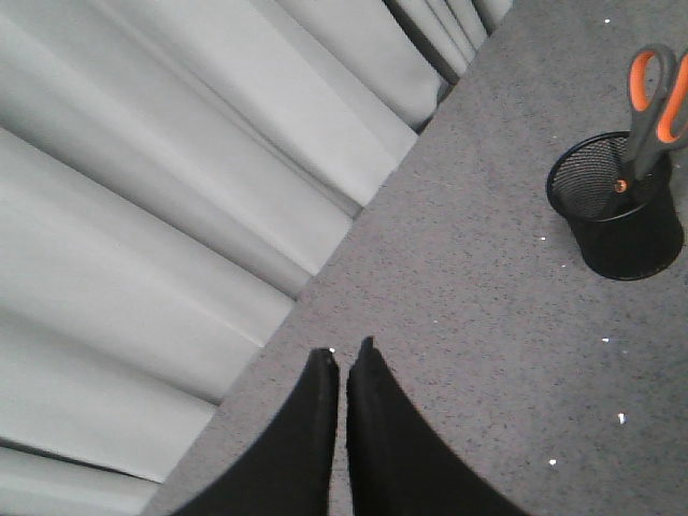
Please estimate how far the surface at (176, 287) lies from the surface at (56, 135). 17.8 cm.
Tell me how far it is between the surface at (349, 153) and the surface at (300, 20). 16.0 cm.
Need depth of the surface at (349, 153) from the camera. 65.5 cm.
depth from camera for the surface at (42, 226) 45.8 cm.
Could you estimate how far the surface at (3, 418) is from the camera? 47.2 cm.
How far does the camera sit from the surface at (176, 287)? 54.3 cm.
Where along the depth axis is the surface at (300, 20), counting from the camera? 60.6 cm.
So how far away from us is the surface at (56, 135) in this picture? 48.1 cm.
